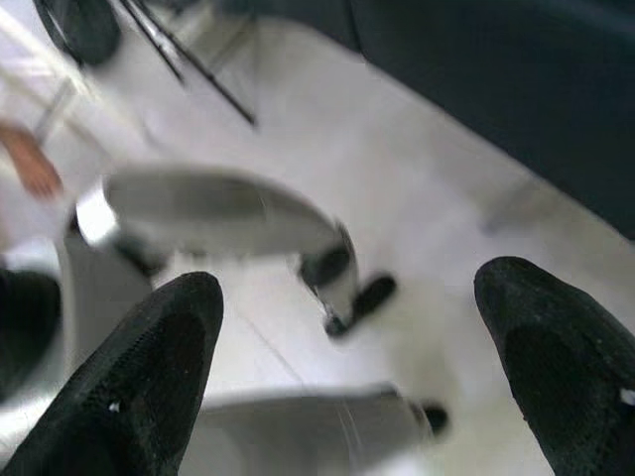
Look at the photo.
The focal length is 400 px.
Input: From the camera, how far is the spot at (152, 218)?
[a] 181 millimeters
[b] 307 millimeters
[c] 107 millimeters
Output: b
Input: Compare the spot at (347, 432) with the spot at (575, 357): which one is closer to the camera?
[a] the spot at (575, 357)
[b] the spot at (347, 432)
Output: a
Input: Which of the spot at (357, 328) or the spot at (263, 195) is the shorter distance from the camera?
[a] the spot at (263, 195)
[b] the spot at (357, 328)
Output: a
